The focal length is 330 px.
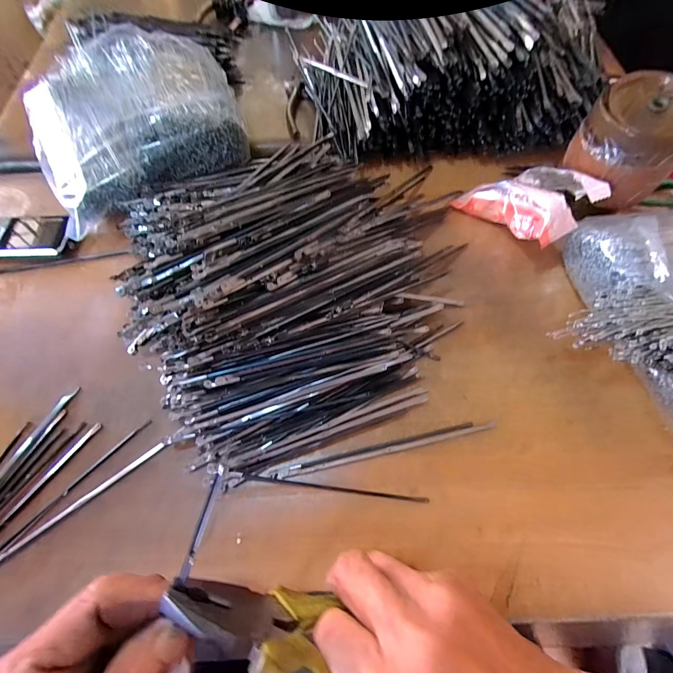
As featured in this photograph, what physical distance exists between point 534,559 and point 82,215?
0.51m

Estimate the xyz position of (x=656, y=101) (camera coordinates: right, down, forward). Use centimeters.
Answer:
(26.0, -19.0, 26.9)

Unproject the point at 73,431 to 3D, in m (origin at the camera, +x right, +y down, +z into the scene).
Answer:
(-0.230, 0.083, 0.290)

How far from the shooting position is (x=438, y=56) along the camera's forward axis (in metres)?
0.32

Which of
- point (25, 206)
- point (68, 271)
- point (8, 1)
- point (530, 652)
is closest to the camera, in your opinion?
point (530, 652)

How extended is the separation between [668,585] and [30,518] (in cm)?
47.4

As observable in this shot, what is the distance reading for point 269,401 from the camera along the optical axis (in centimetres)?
28.0

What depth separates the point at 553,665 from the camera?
5.57 inches

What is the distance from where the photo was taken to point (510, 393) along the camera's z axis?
0.938 feet

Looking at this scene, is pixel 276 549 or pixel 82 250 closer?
pixel 276 549

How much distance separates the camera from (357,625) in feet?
0.48

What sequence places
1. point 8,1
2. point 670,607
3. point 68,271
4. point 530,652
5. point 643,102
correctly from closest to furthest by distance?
point 530,652 < point 670,607 < point 643,102 < point 68,271 < point 8,1

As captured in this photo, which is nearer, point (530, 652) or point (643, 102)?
point (530, 652)

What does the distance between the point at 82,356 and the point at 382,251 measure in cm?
30.1

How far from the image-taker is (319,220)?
0.974 feet

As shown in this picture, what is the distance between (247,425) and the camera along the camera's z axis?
10.90 inches

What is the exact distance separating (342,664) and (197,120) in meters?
0.45

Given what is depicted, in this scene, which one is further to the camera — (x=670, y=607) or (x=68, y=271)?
(x=68, y=271)

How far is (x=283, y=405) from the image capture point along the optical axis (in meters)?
0.28

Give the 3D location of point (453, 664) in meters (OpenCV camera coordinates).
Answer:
(0.045, 0.125, 0.126)

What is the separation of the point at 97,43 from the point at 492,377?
0.61m

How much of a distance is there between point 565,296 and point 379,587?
1.005 feet

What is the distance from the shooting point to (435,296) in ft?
1.06
